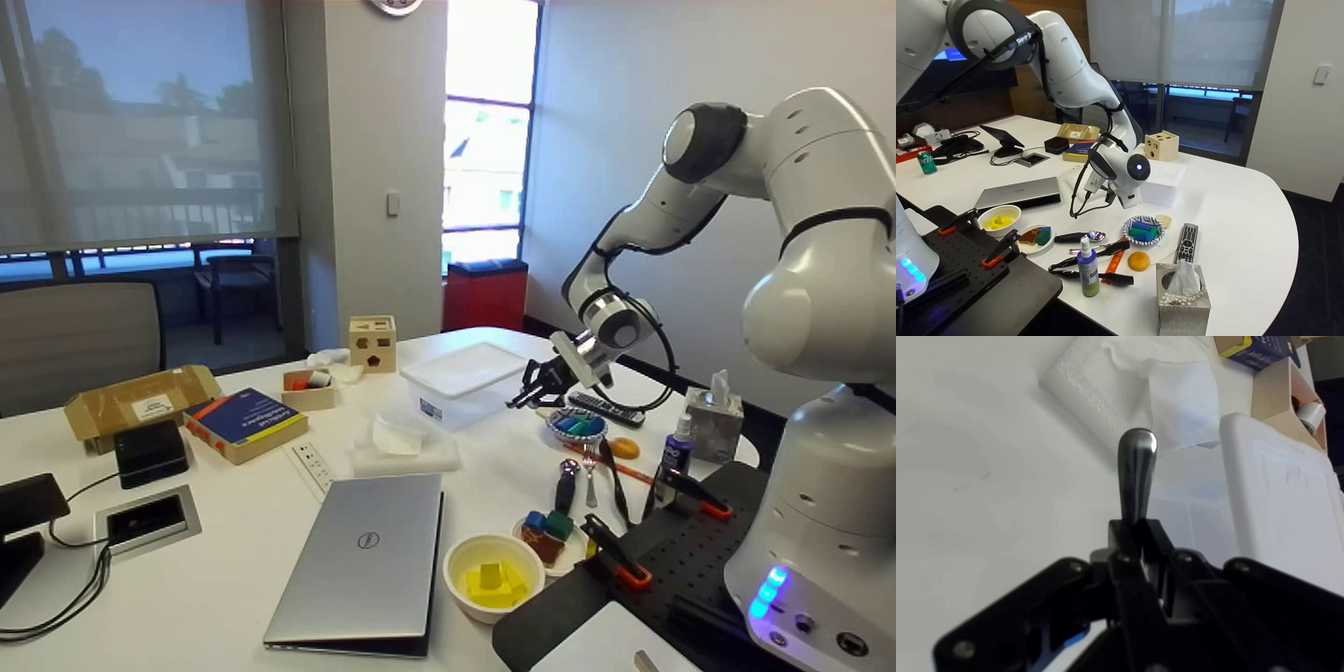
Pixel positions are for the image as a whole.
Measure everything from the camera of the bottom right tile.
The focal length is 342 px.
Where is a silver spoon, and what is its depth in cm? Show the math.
Location: (1137, 471)
Edge pixels: (1133, 525), (1138, 428)
Apparent span = √((1138 − 1133)² + (525 − 428)²) = 97 px
Physical span ≈ 4.8 cm
Distance from the camera = focal length × physical span / apparent span = 342 × 4.8 / 97 = 16.9 cm
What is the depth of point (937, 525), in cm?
23.1
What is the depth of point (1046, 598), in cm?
10.3
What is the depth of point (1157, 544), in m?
0.142
